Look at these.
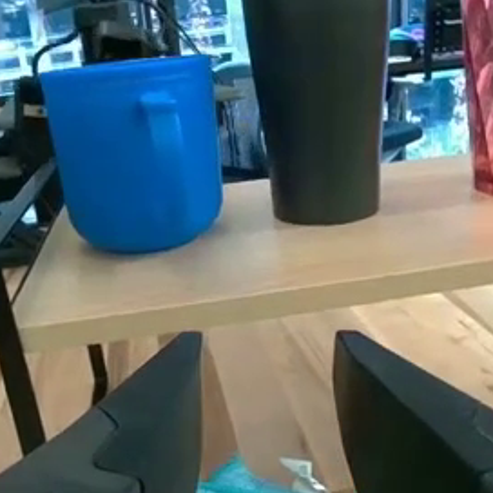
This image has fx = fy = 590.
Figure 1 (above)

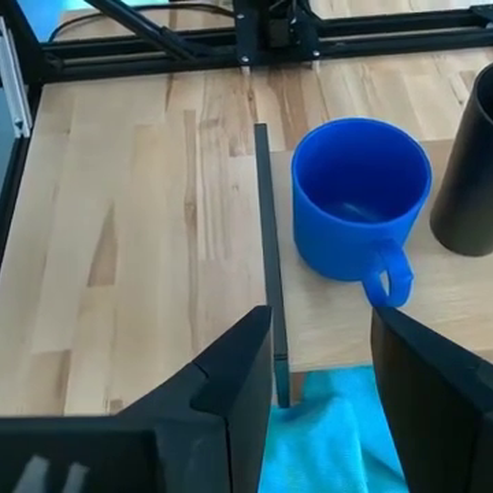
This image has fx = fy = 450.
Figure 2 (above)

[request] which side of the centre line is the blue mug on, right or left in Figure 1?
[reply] left
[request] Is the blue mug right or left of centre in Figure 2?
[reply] right
